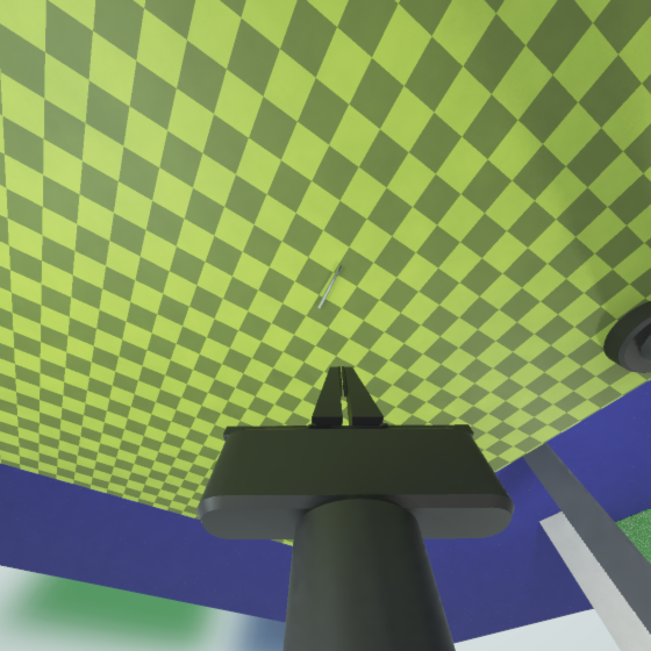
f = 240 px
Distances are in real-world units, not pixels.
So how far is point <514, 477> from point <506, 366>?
177.1 centimeters

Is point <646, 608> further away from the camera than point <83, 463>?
Yes

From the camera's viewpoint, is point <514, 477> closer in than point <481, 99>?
No

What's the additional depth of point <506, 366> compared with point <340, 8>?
13.9 centimeters

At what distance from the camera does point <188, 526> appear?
193.1 centimeters

